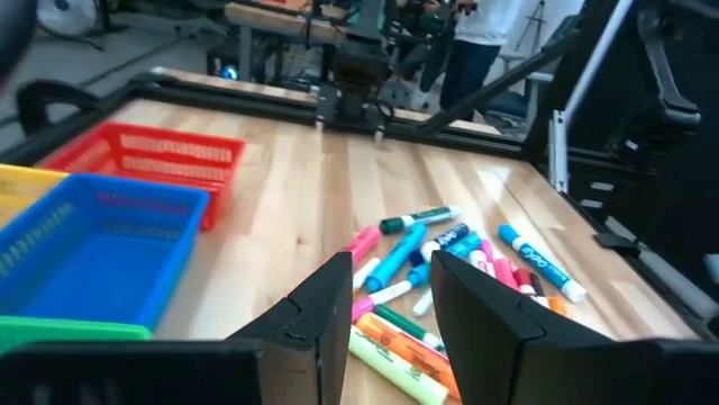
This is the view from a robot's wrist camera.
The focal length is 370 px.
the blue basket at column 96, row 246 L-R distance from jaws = left by 9.5 in
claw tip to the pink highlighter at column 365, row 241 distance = 10.5 in
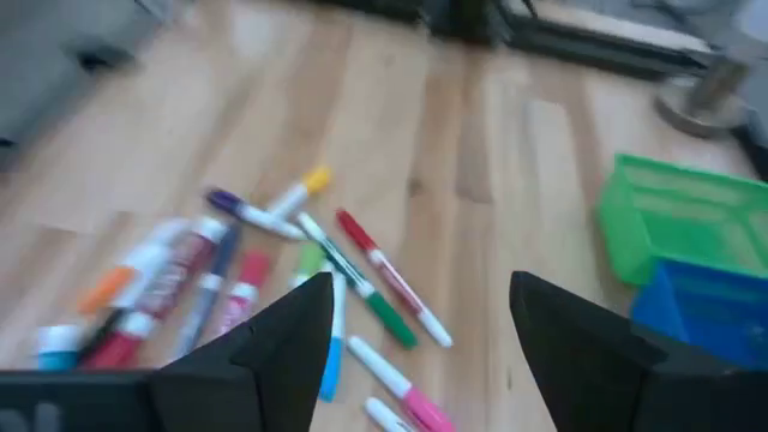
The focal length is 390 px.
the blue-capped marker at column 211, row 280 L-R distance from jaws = left by 5.3 in
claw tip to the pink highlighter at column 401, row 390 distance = 6.6 in
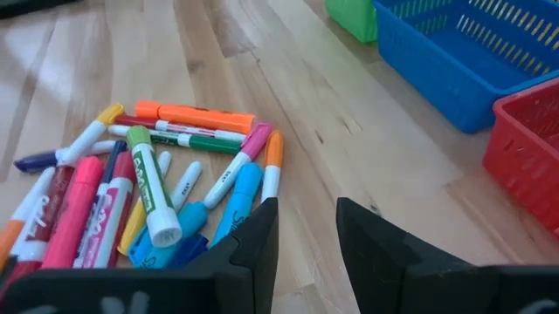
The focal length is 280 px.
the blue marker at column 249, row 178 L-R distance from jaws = left by 1.3 in
